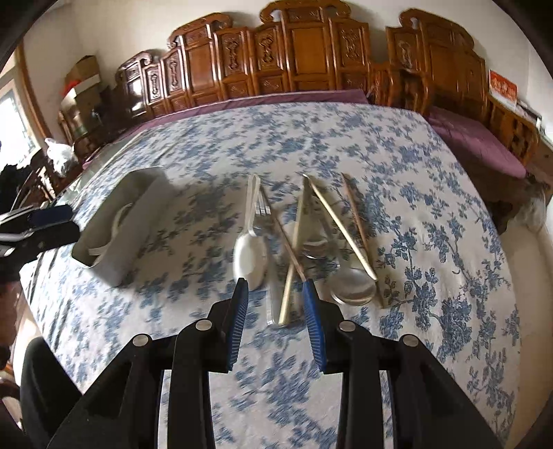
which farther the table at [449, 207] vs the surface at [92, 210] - the surface at [92, 210]
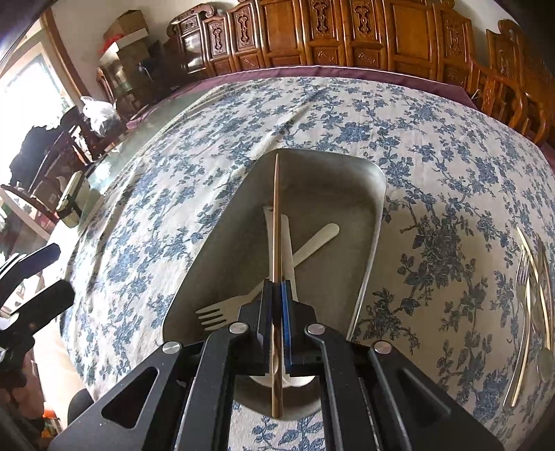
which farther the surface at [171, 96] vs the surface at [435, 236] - the surface at [171, 96]
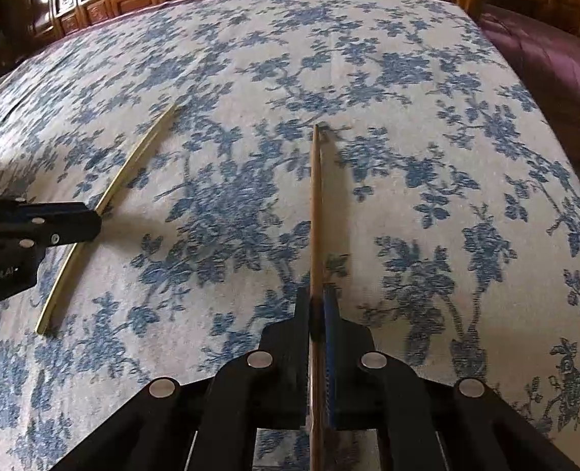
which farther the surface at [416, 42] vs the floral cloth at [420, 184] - the surface at [416, 42]
